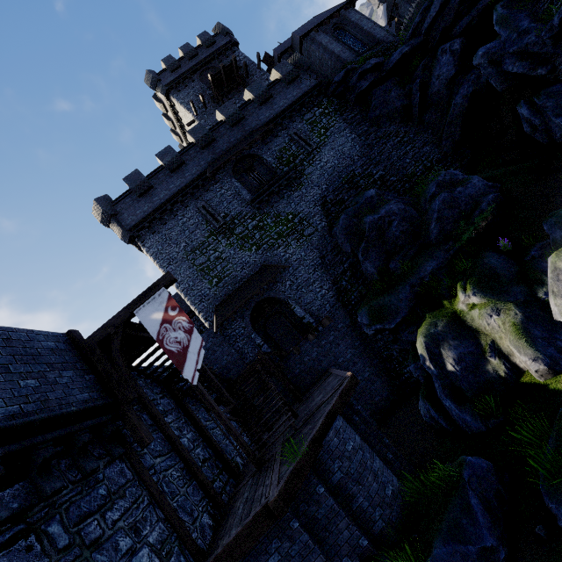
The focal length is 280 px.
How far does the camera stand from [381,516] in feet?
24.3

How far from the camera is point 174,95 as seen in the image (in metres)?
31.0

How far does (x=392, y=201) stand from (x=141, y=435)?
15.8m

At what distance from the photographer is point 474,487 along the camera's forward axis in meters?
6.43

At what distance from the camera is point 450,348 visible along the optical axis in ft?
33.7

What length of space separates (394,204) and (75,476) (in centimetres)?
1691

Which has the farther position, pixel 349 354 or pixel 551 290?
pixel 349 354

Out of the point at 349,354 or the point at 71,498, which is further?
the point at 349,354

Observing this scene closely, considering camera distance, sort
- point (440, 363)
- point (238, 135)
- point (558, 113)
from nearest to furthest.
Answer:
point (440, 363) → point (558, 113) → point (238, 135)

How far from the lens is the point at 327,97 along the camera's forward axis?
75.9ft

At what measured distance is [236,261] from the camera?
1958 cm

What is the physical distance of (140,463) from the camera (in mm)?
7469

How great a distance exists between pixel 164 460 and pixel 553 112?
20.9 metres

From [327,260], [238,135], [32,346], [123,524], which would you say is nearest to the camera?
[123,524]

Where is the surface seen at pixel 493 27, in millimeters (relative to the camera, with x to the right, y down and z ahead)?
(13349, -15946, 17688)

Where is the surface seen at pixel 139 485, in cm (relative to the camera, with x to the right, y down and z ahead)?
(-352, 507, 697)

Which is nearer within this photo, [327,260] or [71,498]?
[71,498]

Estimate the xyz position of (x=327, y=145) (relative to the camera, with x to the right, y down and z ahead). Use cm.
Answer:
(365, -1055, 2186)

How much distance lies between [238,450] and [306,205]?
15.9 meters

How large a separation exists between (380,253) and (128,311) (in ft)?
42.3

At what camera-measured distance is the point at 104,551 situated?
513 cm

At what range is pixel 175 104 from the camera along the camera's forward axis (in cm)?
3178

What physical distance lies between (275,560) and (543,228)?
14.9 meters
